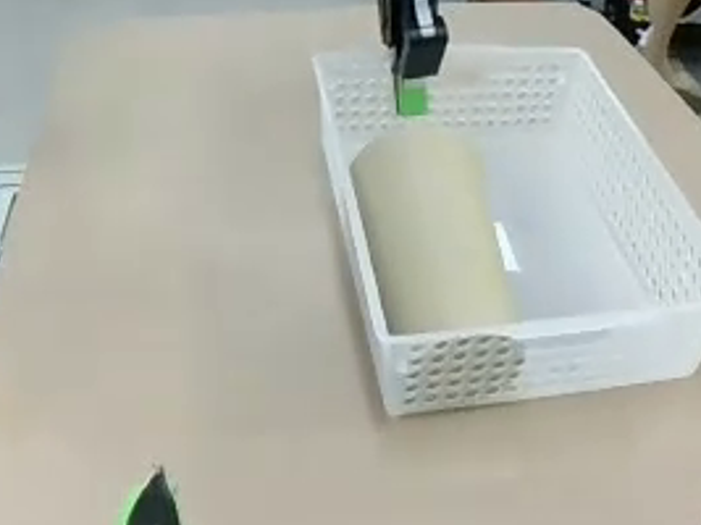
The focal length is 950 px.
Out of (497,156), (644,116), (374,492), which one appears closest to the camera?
(374,492)

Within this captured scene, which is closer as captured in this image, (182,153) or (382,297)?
(382,297)

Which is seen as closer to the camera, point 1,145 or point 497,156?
point 497,156

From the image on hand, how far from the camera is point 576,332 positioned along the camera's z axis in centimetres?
48.5

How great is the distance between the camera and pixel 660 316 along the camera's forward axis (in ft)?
1.613

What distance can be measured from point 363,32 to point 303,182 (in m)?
0.293

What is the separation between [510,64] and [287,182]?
0.627ft

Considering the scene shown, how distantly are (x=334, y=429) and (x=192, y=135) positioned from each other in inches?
13.66

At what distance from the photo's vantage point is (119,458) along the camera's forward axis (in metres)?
0.501

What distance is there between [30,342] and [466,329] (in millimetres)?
271

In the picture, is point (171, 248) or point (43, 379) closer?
point (43, 379)

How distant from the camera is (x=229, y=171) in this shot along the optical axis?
737 millimetres

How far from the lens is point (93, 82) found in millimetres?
857

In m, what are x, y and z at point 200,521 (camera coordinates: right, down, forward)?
(-0.077, 0.131, 0.470)

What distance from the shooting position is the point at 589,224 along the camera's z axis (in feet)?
2.250

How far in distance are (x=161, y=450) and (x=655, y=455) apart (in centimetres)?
27.1

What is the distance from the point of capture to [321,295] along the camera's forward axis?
0.617 m

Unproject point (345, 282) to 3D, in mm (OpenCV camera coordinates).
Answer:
(-4, 13, 628)

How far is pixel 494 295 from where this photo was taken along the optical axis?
1.697ft

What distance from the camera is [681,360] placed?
53.7cm

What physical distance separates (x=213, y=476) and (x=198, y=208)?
0.256m

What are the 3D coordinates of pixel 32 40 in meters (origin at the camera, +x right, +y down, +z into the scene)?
(-1.046, -0.709, 2.939)

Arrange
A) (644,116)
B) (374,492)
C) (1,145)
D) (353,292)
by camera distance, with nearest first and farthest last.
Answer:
(374,492), (353,292), (644,116), (1,145)
